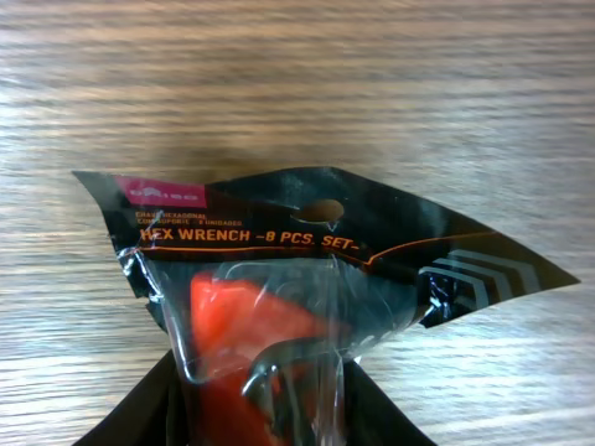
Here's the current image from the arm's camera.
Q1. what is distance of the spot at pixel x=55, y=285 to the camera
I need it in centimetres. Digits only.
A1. 8.9

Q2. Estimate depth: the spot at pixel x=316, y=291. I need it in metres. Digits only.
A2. 0.084

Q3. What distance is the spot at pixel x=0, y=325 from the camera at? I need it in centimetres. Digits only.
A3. 8.9

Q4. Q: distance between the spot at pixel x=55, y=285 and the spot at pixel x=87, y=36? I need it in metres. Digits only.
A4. 0.055

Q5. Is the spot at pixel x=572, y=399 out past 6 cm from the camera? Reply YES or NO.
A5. YES

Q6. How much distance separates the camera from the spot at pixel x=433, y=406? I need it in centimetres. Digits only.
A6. 11.8

